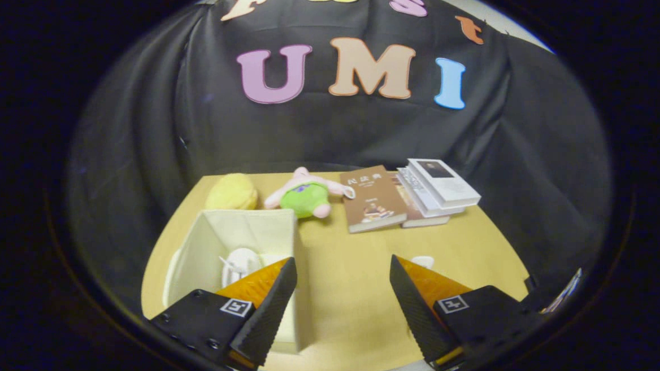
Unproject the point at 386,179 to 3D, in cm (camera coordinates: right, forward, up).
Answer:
(18.9, 59.7, 2.5)

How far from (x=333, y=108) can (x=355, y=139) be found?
0.593 ft

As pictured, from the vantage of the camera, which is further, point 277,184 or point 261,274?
point 277,184

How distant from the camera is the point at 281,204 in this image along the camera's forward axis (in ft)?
1.65

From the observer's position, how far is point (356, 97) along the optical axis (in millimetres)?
660

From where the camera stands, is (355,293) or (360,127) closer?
(355,293)

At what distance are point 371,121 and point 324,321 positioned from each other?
0.80 m

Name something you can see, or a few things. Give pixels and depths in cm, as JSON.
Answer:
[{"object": "storage box", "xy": [273, 228], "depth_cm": 34.0}, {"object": "wooden table", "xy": [346, 285], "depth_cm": 34.9}, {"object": "white shoe", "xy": [240, 265], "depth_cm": 31.6}, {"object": "brown book", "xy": [373, 199], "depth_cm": 52.7}, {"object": "yellow plush toy", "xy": [231, 192], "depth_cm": 49.1}]

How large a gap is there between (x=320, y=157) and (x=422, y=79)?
0.62 meters

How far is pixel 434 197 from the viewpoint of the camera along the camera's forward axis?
491 millimetres

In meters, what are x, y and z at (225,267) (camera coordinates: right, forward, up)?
(-0.234, 0.320, -0.201)

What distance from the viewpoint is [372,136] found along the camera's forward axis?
771 mm

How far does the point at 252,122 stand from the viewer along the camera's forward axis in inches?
27.78

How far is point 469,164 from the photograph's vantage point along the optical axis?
2.656 ft

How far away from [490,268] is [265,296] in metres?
0.58

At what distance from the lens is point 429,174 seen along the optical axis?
556mm

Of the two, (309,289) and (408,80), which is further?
(408,80)

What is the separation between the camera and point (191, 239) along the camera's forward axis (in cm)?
25.3
